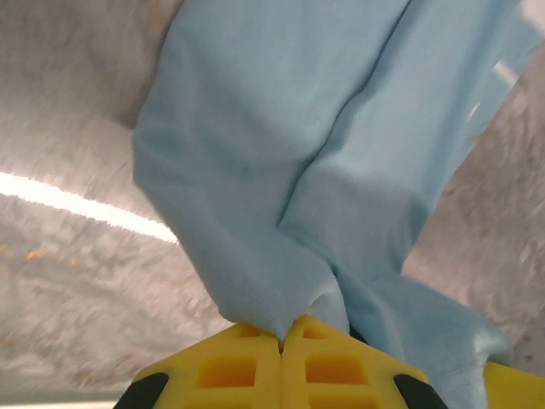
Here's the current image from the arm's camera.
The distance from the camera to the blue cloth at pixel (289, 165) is 7.4 inches.
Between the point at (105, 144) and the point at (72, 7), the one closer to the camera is the point at (72, 7).
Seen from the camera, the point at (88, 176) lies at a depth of 5.6 inches.
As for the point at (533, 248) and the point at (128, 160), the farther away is the point at (533, 248).
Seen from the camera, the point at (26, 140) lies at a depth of 4.9 inches.
